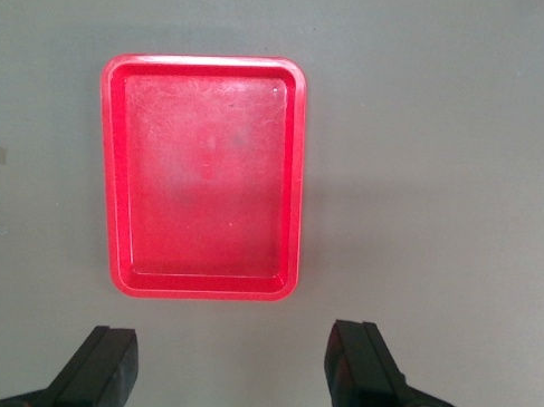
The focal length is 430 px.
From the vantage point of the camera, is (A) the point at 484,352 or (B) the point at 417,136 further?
(A) the point at 484,352

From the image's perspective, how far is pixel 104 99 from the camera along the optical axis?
550mm

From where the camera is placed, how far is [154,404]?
68.8 centimetres

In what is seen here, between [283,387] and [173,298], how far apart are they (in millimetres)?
230

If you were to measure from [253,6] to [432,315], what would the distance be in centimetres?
51.2

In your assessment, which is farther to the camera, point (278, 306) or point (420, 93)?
point (278, 306)

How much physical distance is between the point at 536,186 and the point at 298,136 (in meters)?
0.35

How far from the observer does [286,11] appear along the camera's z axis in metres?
0.56

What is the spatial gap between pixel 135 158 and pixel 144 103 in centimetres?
7.8

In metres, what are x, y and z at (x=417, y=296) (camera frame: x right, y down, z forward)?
(0.216, 0.138, 0.650)

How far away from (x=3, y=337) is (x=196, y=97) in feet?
1.56

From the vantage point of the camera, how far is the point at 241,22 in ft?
1.83

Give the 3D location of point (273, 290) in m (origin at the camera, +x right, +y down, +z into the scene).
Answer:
(0.001, 0.123, 0.615)

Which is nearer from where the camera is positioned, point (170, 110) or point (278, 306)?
point (170, 110)

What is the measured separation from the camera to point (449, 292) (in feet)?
2.13

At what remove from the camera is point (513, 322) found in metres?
0.66

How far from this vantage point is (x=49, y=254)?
0.63 m

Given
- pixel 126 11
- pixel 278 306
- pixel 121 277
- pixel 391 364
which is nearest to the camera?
pixel 391 364

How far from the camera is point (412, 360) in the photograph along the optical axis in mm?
676

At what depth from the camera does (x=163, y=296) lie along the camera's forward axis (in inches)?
24.16

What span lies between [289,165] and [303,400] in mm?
381

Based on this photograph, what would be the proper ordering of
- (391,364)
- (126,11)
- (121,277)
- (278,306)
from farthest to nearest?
(278,306)
(121,277)
(126,11)
(391,364)

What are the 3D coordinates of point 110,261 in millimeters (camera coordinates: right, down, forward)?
(-228, 81, 603)
